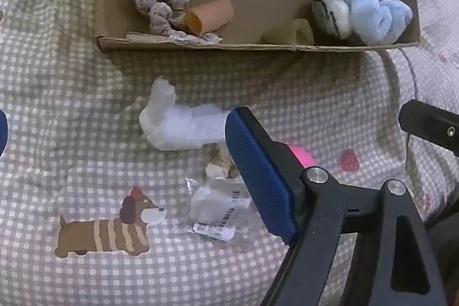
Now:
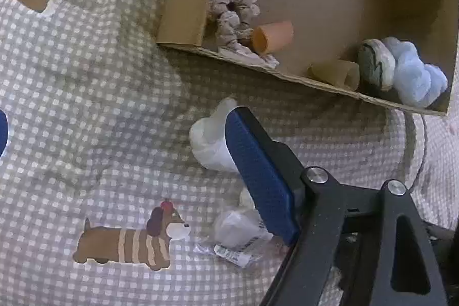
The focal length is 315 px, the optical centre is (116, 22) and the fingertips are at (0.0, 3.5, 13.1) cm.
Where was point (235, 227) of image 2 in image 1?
[206, 201]
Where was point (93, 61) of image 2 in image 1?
[40, 75]
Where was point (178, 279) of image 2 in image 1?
[160, 261]
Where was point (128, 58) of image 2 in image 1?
[69, 66]
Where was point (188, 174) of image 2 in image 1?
[151, 160]
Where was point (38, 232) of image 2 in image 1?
[21, 234]
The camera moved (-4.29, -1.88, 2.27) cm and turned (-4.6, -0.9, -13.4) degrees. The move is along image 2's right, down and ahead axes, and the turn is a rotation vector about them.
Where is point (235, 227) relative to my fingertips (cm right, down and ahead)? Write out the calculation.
In image 1: (206, 201)
Lens distortion: too large to triangulate
Depth: about 16.1 cm
Right of the camera: about 7.7 cm
Down from the camera: about 13.2 cm
Offset = (right, down, depth) - fingertips = (7.7, 13.2, 16.1) - (0.0, 3.5, 13.1) = (7.7, 9.7, 3.0) cm
Would closing now pinch that exact spot? no
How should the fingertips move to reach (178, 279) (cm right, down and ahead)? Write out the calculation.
In image 1: (160, 261)
Lens distortion: too large to triangulate
Depth: about 14.7 cm
Right of the camera: about 3.9 cm
Down from the camera: about 16.2 cm
Offset = (right, down, depth) - fingertips = (3.9, 16.2, 14.7) - (0.0, 3.5, 13.1) = (3.9, 12.7, 1.6) cm
Would closing now pinch that exact spot? no
